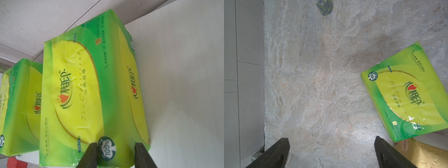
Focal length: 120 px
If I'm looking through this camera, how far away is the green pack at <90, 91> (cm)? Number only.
10.5
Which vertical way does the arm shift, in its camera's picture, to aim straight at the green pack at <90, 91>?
up
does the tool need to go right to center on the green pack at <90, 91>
No.
